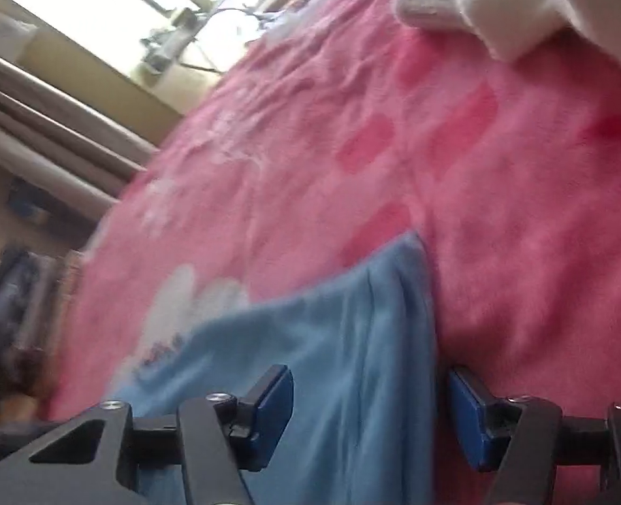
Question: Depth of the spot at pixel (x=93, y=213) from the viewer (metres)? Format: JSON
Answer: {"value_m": 1.544}

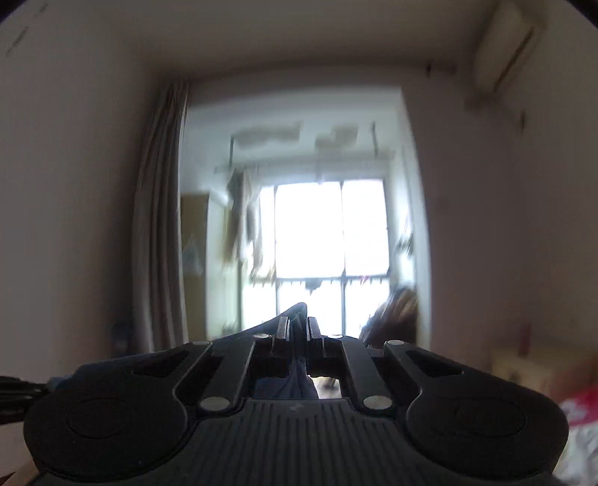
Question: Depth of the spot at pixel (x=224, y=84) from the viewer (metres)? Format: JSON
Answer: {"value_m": 1.818}

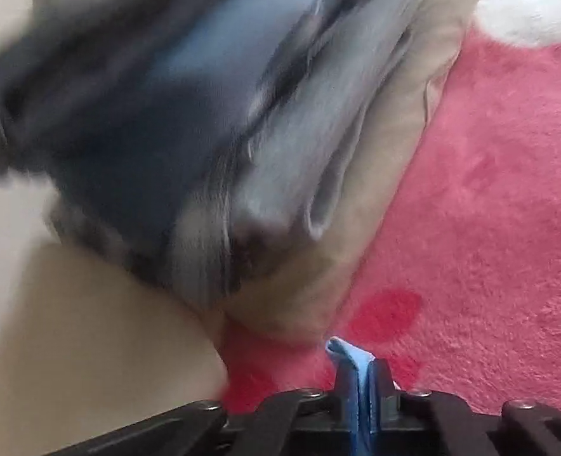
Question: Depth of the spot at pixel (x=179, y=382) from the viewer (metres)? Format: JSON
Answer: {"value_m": 0.203}

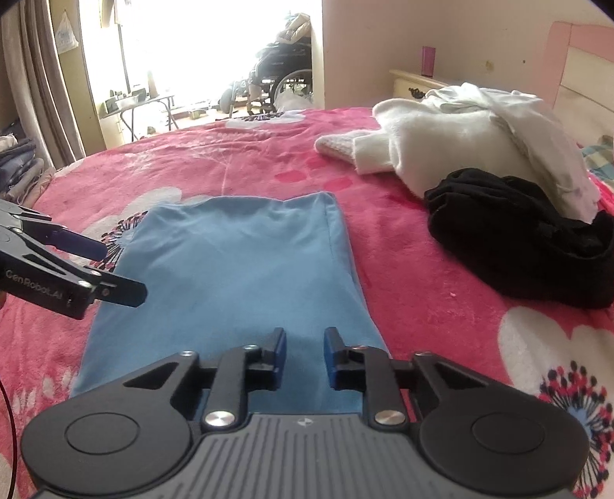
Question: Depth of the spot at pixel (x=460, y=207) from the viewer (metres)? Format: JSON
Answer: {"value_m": 0.250}

